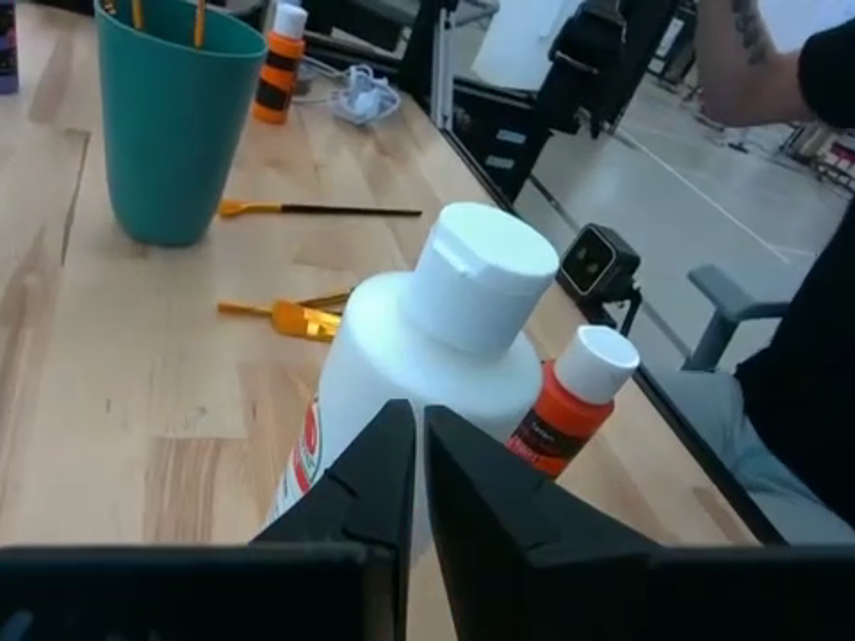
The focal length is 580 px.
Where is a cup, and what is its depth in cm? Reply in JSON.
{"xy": [177, 88], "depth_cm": 28.3}
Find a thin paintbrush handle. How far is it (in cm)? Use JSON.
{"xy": [287, 207], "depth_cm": 42.3}
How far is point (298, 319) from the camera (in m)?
0.311
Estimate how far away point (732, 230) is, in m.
3.146
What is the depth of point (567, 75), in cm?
79.1
